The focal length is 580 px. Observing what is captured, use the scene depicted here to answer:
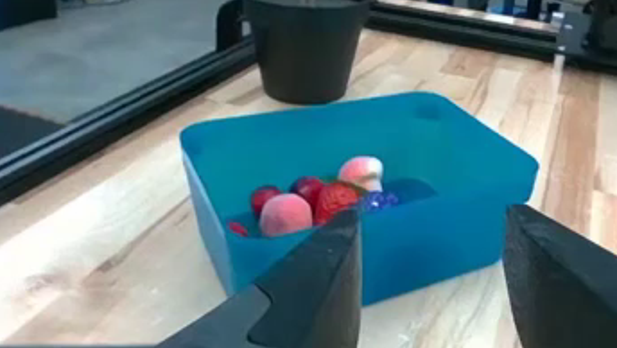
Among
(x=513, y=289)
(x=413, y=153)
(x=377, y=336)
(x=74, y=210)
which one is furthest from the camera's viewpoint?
(x=413, y=153)

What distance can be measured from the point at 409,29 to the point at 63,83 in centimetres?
233.4

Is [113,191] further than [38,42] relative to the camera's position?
No

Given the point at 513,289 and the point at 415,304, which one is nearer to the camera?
the point at 513,289

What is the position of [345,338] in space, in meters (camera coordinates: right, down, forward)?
(0.006, 0.024, 0.086)

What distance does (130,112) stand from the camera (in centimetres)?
49.3

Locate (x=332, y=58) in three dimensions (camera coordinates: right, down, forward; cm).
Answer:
(2.4, -10.7, 53.3)

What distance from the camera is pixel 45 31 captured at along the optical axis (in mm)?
3345

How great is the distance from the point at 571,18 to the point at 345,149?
49.7 centimetres

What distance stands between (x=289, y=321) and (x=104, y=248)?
32.3cm

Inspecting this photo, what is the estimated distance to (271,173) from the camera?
0.391 m

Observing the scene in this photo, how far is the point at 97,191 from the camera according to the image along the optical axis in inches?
16.49

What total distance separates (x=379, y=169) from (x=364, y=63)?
301mm

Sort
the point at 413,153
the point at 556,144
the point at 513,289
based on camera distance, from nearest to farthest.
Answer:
the point at 513,289, the point at 413,153, the point at 556,144

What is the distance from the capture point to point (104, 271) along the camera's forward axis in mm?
348

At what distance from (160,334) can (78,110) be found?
2391 mm

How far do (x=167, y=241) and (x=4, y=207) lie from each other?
11.3cm

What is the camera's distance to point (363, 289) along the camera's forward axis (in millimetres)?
315

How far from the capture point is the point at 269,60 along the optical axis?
0.543m

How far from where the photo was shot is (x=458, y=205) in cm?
30.6

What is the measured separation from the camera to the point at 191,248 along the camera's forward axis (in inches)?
14.46

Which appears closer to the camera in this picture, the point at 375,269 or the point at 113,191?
the point at 375,269

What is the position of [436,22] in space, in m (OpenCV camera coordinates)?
(0.180, -0.212, 0.787)
